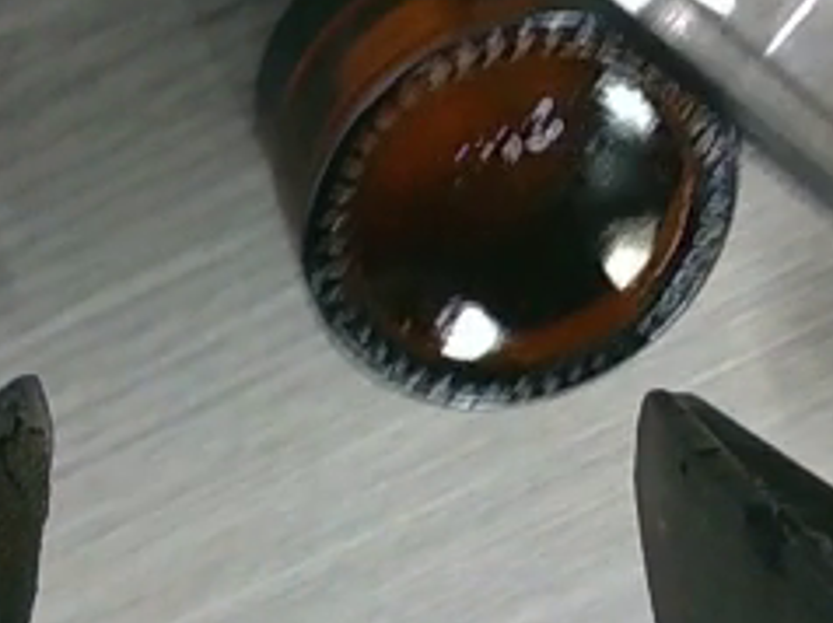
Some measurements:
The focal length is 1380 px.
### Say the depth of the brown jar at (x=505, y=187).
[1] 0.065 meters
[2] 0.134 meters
2

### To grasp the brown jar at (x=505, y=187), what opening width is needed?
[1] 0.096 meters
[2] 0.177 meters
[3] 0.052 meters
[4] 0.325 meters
3

